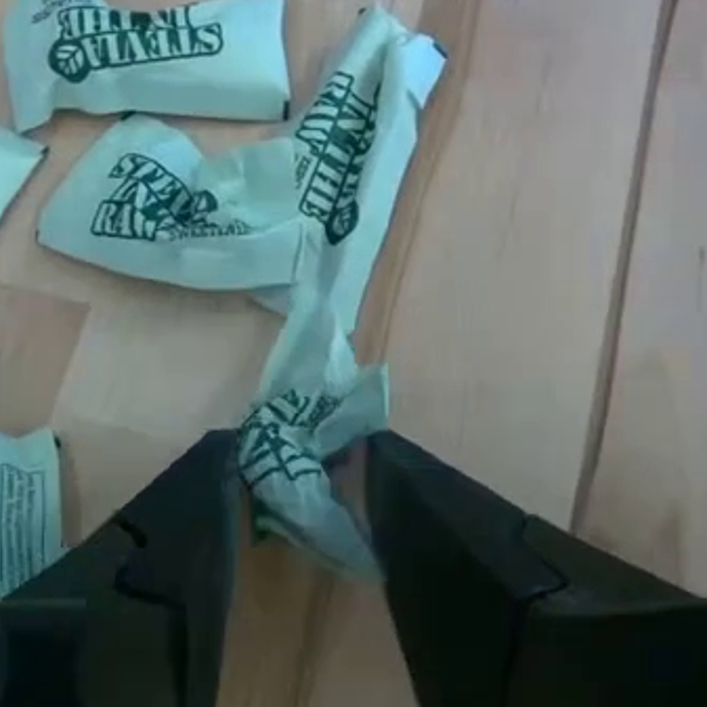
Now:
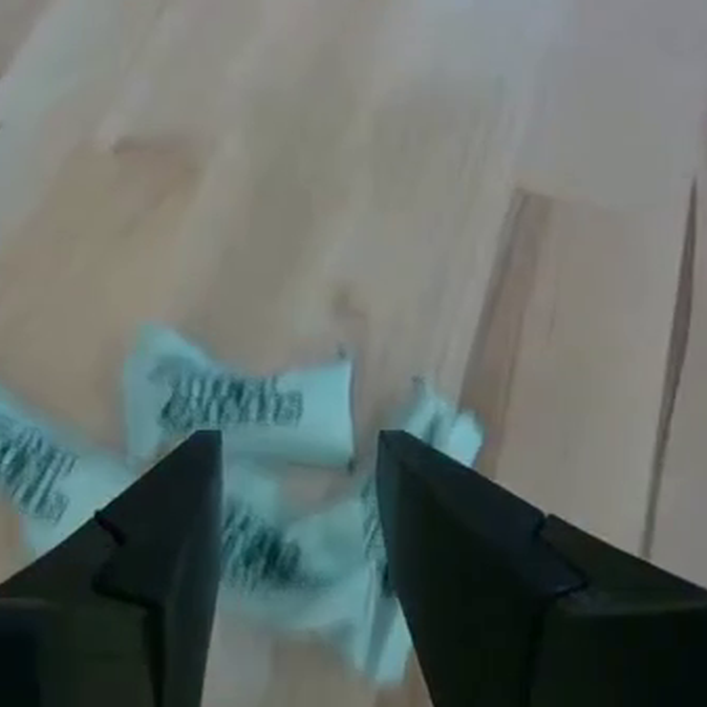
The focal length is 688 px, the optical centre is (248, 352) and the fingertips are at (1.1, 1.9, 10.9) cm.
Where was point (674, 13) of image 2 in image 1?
out of view
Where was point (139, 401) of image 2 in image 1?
[22, 50]
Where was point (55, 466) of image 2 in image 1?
out of view
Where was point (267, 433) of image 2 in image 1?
[181, 75]
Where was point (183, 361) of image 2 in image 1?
out of view
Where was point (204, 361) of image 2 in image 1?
out of view
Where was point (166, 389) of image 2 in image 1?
[53, 26]
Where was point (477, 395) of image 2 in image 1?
[438, 21]
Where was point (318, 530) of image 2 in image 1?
[241, 176]
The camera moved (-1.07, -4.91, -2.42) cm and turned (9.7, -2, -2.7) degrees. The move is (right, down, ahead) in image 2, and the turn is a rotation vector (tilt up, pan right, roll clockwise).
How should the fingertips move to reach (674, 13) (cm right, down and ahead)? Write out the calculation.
In image 1: out of view, so can't triangulate
Depth by eye ≈ 20.4 cm
Right of the camera ≈ 12.8 cm
Down from the camera ≈ -10.2 cm
From the fingertips = (right, down, depth) - fingertips = (12.8, -10.2, 20.4) - (1.1, 1.9, 10.9) = (11.7, -12.1, 9.5) cm
Is that point where the fingertips would close? no
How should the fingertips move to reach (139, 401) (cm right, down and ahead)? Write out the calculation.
In image 1: (22, 50)
Lens distortion: small
Corrected for the turn = (22, 50) rotated by (-9.7, 2, 2.7) degrees = (71, 174)
Shift in y = 174 - 401 = -227 px
Pixels from centre = 174 - 352 = -178 px
Depth = (focal length · move down - pixels from centre · move ahead) / shift = (688 · (-4.91) - (-178) · (-2.42)) / (-227) = (-3378.08 - 430.76) / (-227) = -3808.84 / (-227) = 16.8 cm
Right of the camera = (x - centre x) · depth / focal length = (139 - 248) · 16.8 / 688 = -2.7 cm
Down from the camera = (y - centre y) · depth / focal length = (401 - 352) · 16.8 / 688 = 1.2 cm
From the fingertips = (right, down, depth) - fingertips = (-2.7, 1.2, 16.8) - (1.1, 1.9, 10.9) = (-3.8, -0.7, 5.9) cm
Is that point where the fingertips would close? no
